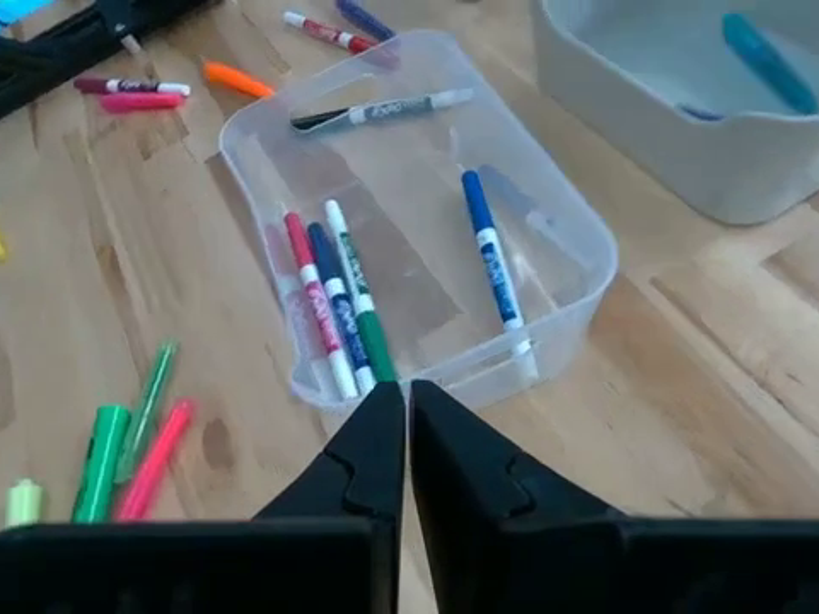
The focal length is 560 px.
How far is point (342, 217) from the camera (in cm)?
35.1
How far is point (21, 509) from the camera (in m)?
0.299
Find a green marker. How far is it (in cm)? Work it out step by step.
Pixel: (139, 434)
Edges: (122, 481), (175, 343)
Size in pixels = √((175 − 122)² + (481 − 343)²) = 148 px
Actual size ≈ 8.6 cm
Depth = focal length × actual size ÷ size in pixels = 560 × 8.6 ÷ 148 = 32.5 cm
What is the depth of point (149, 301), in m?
0.371
